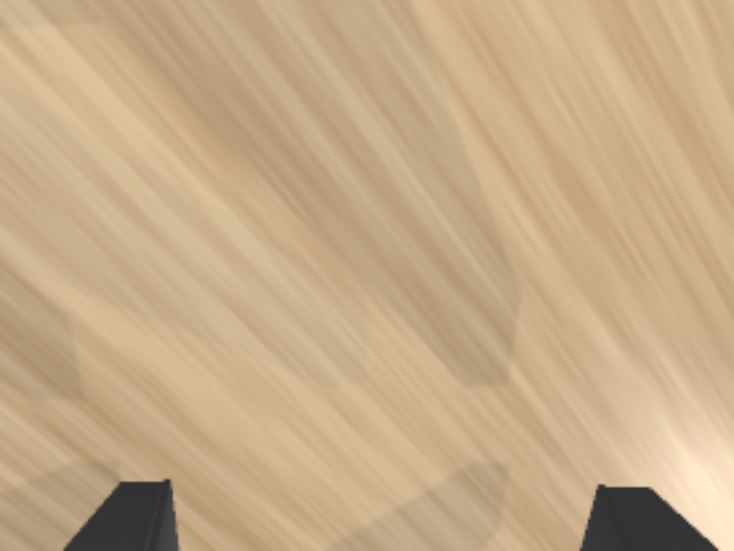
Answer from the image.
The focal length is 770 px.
offset to the spot at [339, 440], gripper frame: left: 0.5 cm, then up: 0.0 cm, then forward: 1.6 cm
the spot at [17, 512] lateral position vs fingertips: left: 5.8 cm
the spot at [17, 512] axial distance ahead of gripper: 1.4 cm
